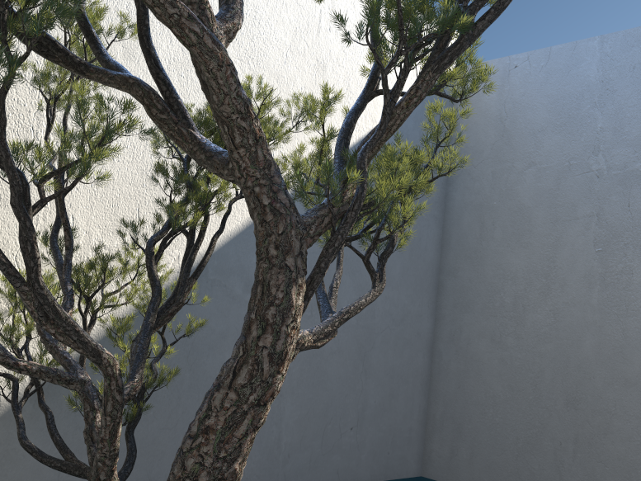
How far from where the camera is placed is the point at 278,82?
395cm

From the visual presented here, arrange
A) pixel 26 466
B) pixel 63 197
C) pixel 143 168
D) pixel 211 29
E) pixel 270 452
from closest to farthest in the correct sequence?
pixel 211 29
pixel 63 197
pixel 26 466
pixel 143 168
pixel 270 452

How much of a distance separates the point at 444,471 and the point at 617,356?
1363 millimetres

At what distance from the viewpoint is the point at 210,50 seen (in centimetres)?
151

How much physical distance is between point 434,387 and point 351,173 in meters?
3.30

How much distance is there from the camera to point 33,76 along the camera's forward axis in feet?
9.96

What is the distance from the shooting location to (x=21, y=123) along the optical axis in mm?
2996

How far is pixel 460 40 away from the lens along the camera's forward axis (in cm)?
182

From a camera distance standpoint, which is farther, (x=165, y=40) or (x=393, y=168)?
(x=165, y=40)

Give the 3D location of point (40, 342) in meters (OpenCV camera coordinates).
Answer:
(-1.06, 0.38, 2.72)

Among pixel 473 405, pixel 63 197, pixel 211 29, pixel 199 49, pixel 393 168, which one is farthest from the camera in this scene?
pixel 473 405

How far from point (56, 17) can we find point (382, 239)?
1.05 metres

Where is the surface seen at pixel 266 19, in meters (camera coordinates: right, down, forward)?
(-0.28, -1.17, 3.90)

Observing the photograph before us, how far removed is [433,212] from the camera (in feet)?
15.9

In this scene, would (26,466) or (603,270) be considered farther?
(603,270)

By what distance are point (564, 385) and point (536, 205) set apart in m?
1.08

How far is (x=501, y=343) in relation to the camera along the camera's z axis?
176 inches

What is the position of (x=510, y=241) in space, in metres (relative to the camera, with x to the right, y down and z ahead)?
(1.17, 0.01, 4.53)

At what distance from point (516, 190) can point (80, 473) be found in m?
3.17

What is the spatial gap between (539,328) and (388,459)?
1234 millimetres

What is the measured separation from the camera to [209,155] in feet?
5.93

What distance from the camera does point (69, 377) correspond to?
6.64ft

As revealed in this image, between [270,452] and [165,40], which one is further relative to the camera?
[270,452]
